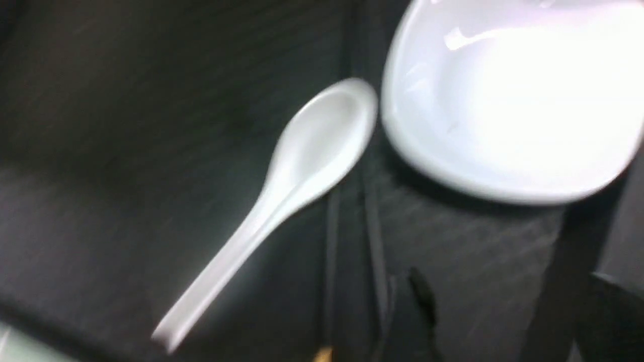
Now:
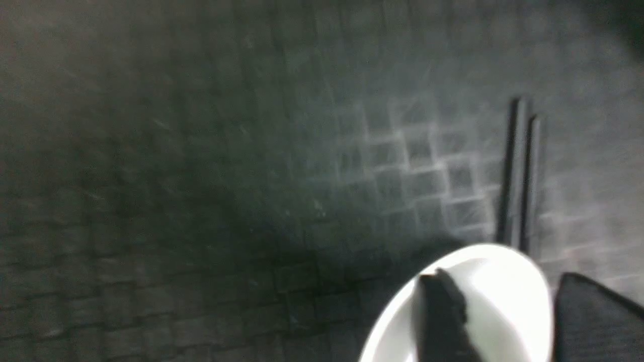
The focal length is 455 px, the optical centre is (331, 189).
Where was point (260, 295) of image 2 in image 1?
[192, 127]
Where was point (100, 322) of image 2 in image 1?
[116, 160]
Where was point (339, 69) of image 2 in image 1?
[212, 16]
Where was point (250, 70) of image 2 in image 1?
[170, 29]
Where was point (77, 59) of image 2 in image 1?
[87, 48]
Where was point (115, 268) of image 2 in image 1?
[119, 134]
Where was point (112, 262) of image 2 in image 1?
[118, 132]
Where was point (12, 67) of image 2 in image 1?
[57, 60]
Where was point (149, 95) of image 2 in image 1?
[124, 53]
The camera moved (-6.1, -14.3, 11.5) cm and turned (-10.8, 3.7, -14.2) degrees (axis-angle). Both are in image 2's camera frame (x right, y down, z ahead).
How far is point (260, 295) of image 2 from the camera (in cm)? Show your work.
Match in image 1: (192, 127)
Lens distortion: small
With the camera's turn undone = (192, 127) rotated by (10.8, -3.7, 14.2) degrees = (183, -5)
Disparity in y = -5 - 295 = -300 px
Pixels from centre = -5 - 189 = -194 px
Depth = (focal length * move down - pixels from centre * move ahead) / disparity = (455 * (-14.3) - (-194) * 11.5) / (-300) = (-6506.5 - (-2231)) / (-300) = -4275.5 / (-300) = 14.3 cm
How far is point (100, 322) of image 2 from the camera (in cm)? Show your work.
Match in image 1: (116, 160)
Lens distortion: small
With the camera's turn undone = (116, 160) rotated by (10.8, -3.7, 14.2) degrees = (95, 9)
Disparity in y = 9 - 322 = -313 px
Pixels from centre = 9 - 189 = -180 px
Depth = (focal length * move down - pixels from centre * move ahead) / disparity = (455 * (-14.3) - (-180) * 11.5) / (-313) = (-6506.5 - (-2070)) / (-313) = -4436.5 / (-313) = 14.2 cm
